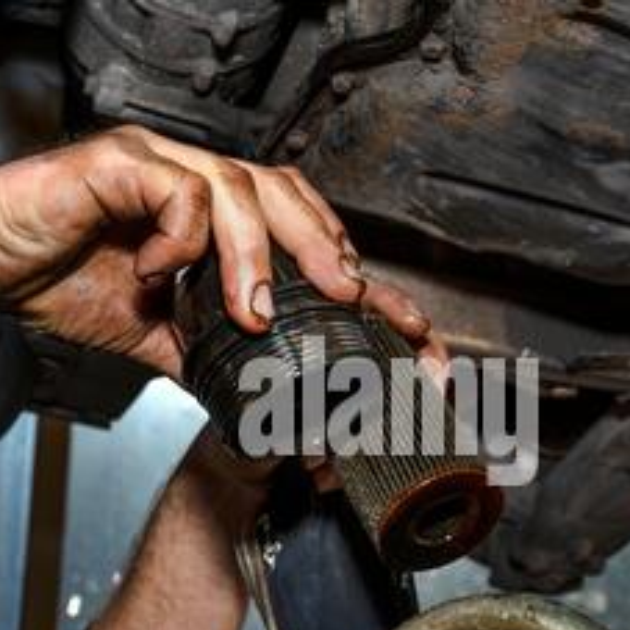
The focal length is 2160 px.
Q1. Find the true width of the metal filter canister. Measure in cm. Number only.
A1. 7

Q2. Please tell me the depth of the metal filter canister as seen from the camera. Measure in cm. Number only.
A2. 71

